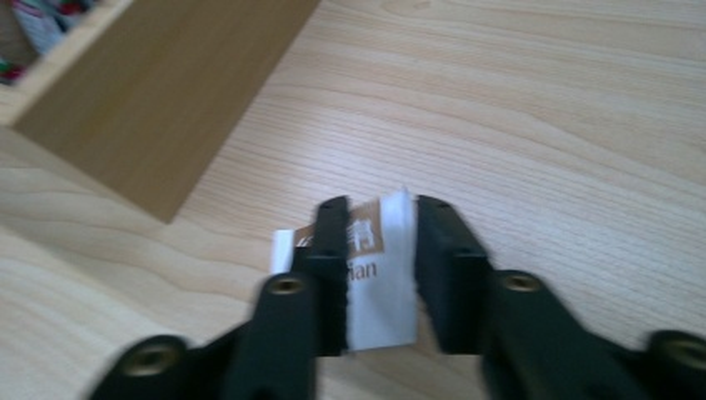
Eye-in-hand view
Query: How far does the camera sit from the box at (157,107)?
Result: 14.6 cm
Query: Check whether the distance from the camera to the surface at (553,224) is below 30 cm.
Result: Yes
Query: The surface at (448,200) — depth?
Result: 14.9 cm
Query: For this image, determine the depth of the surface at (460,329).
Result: 7.7 cm
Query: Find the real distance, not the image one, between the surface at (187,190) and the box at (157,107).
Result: 4.3 cm
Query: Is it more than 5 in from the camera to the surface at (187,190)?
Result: Yes
